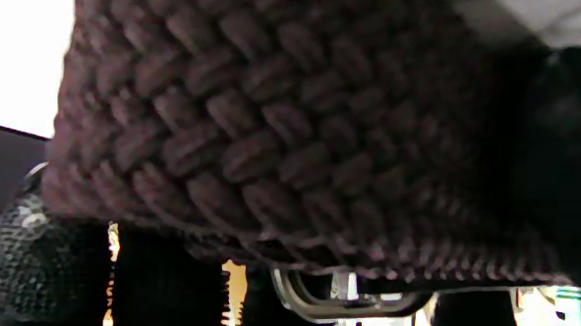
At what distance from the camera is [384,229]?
57mm

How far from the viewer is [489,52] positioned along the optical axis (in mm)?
77

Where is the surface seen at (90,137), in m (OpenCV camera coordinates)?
(-0.022, -0.003, 0.059)

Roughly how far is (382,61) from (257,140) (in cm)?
1.7

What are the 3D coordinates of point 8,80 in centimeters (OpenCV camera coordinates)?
(-6.4, -1.9, 11.9)

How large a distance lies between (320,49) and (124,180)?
0.081 feet

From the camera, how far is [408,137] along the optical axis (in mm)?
61

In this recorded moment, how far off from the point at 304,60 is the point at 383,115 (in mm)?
11

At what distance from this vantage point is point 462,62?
7.0 centimetres

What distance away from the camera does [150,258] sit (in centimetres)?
9.6

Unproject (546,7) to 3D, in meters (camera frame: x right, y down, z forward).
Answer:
(0.033, -0.020, 0.072)

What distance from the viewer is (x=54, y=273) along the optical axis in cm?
8.7

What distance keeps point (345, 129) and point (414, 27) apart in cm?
1.6

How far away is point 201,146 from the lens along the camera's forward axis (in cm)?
5.5

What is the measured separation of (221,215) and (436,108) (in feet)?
0.095

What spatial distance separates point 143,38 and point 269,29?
0.045 ft

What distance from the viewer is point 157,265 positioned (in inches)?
3.78

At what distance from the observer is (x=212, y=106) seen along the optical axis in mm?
54
